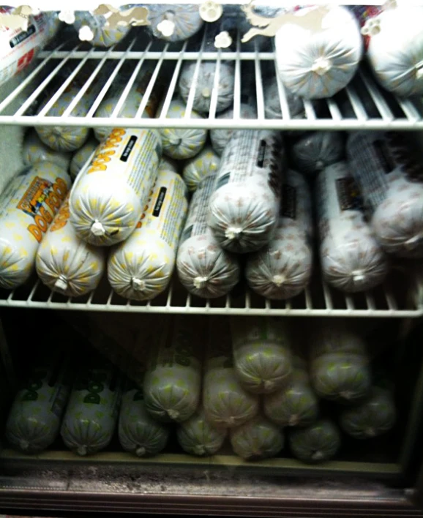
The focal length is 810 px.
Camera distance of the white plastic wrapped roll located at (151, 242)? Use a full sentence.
The camera depth at the white plastic wrapped roll located at (151, 242) is 1131 mm.
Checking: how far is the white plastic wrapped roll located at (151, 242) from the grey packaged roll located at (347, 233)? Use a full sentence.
Between the white plastic wrapped roll located at (151, 242) and the grey packaged roll located at (347, 233), the distance is 270 mm.
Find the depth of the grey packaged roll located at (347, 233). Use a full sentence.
The distance between the lens and the grey packaged roll located at (347, 233) is 1110 mm.
